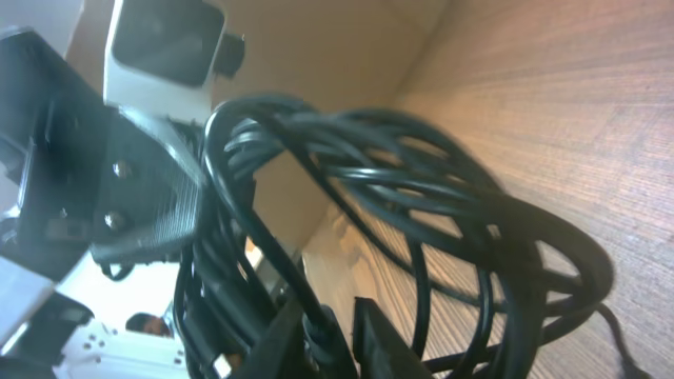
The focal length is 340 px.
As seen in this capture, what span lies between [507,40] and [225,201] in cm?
58.2

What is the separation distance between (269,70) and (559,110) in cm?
65.9

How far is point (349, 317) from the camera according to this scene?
0.57 metres

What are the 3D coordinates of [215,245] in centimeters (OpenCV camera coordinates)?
(-3.6, 1.8, 10.5)

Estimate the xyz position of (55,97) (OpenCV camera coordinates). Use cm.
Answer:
(-11.3, -3.7, 13.8)

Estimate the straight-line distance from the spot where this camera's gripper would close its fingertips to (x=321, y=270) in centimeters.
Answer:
70.0

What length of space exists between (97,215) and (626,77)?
431 mm

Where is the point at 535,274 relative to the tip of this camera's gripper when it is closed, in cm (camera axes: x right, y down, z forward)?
(4.9, -1.4, -1.3)

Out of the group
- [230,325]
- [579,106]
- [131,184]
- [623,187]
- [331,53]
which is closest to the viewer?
[230,325]

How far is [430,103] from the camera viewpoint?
67.4 centimetres

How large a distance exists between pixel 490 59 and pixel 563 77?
0.589 ft

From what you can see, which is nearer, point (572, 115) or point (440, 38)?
point (572, 115)

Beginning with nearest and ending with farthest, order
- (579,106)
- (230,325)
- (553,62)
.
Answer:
(230,325)
(579,106)
(553,62)

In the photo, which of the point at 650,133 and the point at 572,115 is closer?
the point at 650,133

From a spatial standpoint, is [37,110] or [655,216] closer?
[37,110]

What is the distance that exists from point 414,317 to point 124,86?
0.40 meters

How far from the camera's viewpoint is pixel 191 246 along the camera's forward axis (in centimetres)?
10.9

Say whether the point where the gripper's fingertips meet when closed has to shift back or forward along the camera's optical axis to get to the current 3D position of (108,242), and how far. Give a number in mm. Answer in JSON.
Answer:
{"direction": "forward", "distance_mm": 36}

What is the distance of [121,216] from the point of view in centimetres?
13.0

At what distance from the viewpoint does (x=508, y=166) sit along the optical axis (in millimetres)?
404

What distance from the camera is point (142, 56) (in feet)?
0.50

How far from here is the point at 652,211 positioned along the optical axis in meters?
0.25

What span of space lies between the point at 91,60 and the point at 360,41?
649mm

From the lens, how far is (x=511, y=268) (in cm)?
8.2

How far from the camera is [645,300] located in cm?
23.0

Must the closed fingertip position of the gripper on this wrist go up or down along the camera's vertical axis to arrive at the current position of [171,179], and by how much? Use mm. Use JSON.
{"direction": "up", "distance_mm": 38}

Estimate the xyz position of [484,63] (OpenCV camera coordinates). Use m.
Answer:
(0.250, -0.206, 0.560)
